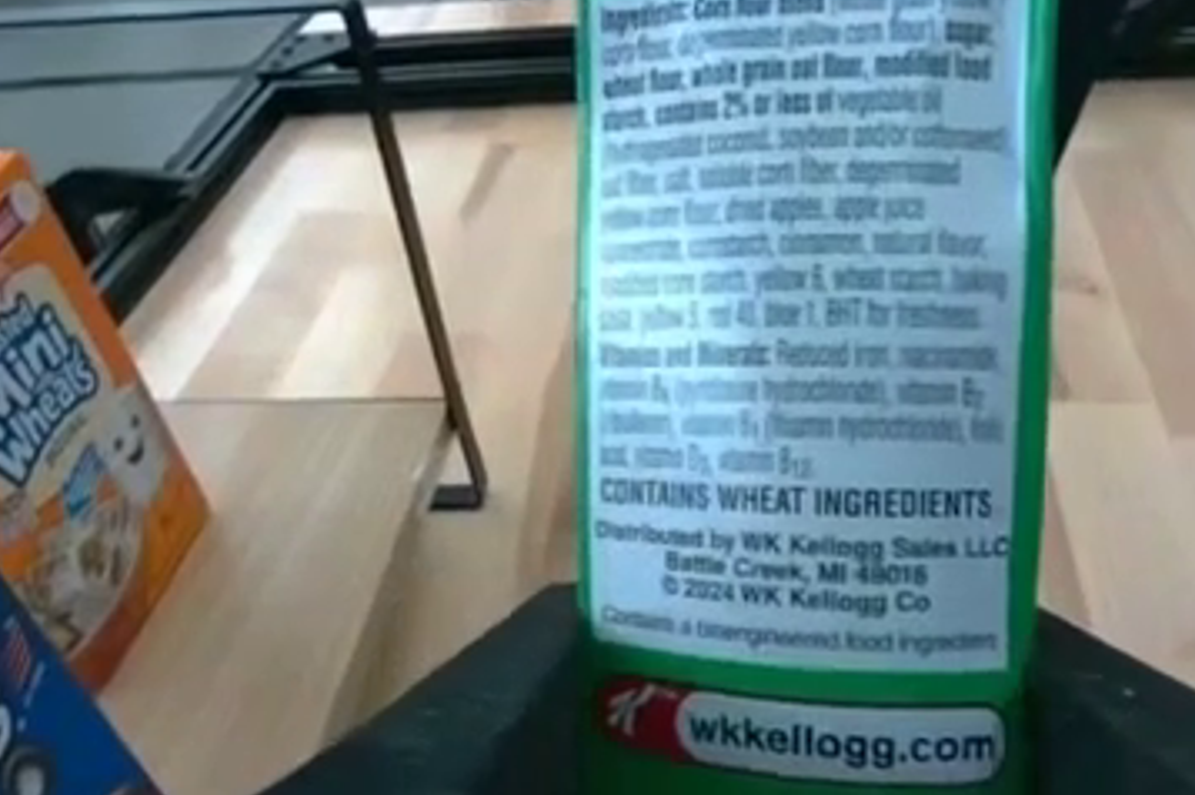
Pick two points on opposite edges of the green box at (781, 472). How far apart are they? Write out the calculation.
Physical span ~ 3.8 cm
Opposite edges: (582, 472), (1043, 472)
Span in pixels = 1043 - 582 = 461 px
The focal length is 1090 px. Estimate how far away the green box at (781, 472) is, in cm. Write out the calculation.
Distance = focal length * physical span / span in pixels = 1090 * 3.8 / 461 = 9.0 cm
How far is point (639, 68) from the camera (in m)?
0.09
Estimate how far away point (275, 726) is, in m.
0.27
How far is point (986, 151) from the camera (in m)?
0.08
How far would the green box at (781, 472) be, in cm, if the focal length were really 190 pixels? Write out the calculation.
Distance = focal length * physical span / span in pixels = 190 * 3.8 / 461 = 1.6 cm
